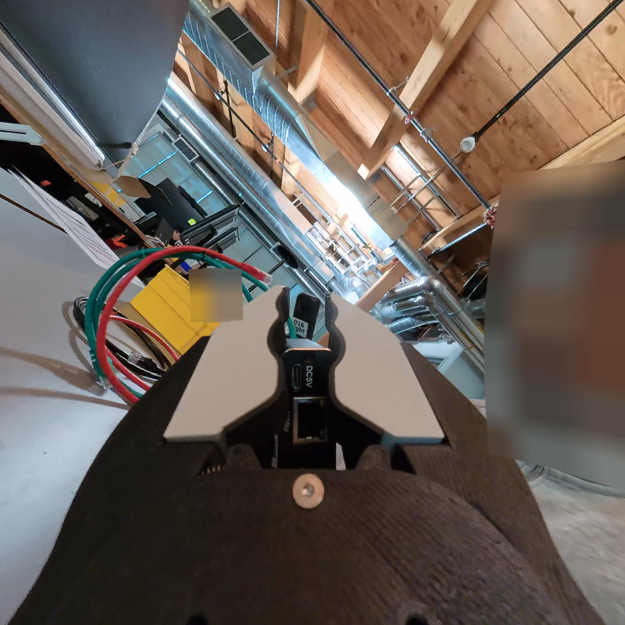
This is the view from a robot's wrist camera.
Which sits further from the lens, the spot at pixel (170, 335) or the spot at pixel (493, 177)?
Answer: the spot at pixel (493, 177)
Say the depth of the spot at pixel (306, 374).
Answer: 11.6 cm
The spot at pixel (261, 30) further away than the spot at pixel (334, 445)?
Answer: yep
Verify: the spot at pixel (327, 56) has smaller depth from the camera than the spot at pixel (87, 25).
Answer: nope
